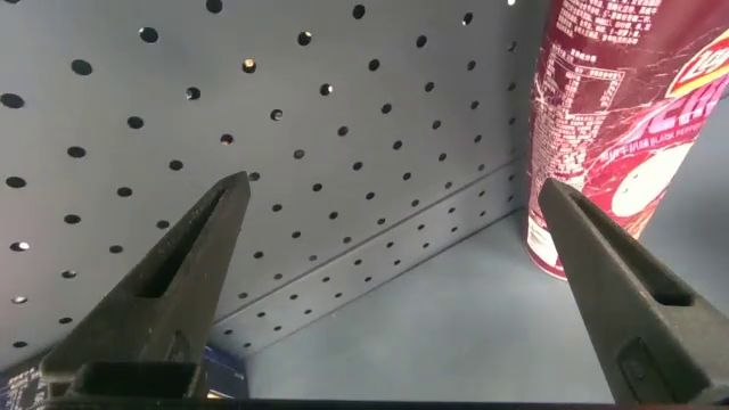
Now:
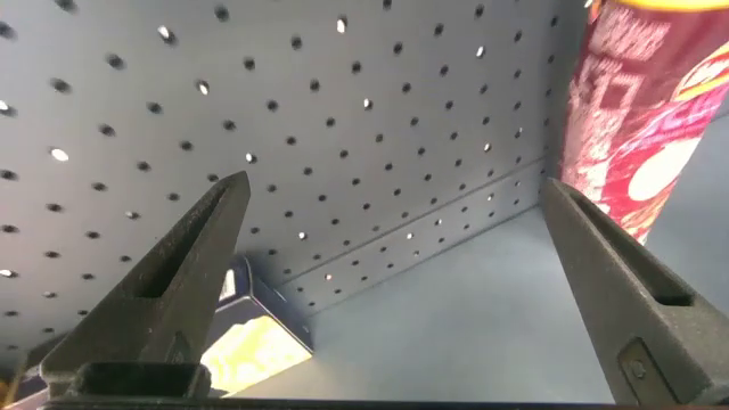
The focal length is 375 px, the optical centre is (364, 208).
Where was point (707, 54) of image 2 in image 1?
[712, 38]
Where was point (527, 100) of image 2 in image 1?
[488, 97]
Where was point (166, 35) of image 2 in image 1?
out of view
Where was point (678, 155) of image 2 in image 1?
[668, 162]
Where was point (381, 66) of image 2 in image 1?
[287, 65]
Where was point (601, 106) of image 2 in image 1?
[575, 107]
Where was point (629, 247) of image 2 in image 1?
on the gripper
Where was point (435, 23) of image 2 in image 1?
[354, 5]
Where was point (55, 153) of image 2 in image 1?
out of view
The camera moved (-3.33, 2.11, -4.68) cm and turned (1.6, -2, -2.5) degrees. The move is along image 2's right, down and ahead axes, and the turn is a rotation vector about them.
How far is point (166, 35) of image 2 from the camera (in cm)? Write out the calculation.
In image 1: out of view, so can't triangulate
Estimated depth: about 15.9 cm
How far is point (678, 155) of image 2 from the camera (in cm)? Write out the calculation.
In image 1: (668, 162)
Lens distortion: small
With the camera's turn undone = (668, 162) rotated by (-1.6, 2, 2.5) degrees = (691, 185)
Disparity in y = 185 - 155 = 30 px
Pixels from centre = 185 - 208 = -23 px
Depth = (focal length * move down - pixels from centre * move ahead) / disparity = (375 * 2.11 - (-23) * (-4.68)) / 30 = (791.25 - 107.64) / 30 = 683.61 / 30 = 22.8 cm
